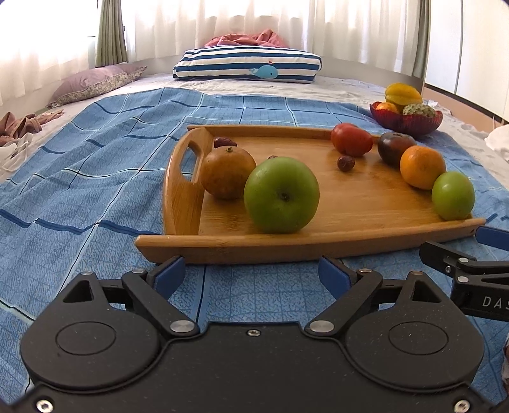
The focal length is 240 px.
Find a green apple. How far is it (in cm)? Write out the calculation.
Position in the image: (282, 190)
Endpoints: (281, 156), (281, 233)
Apparent size = 233 - 156 = 77 px
Real size: about 5.4 cm
Distance = focal length * real size / apparent size = 240 * 5.4 / 77 = 16.8 cm
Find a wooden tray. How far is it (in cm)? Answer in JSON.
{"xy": [368, 211], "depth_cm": 22.2}
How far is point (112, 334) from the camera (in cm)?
4.9
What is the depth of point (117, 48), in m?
1.17
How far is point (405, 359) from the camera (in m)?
0.04
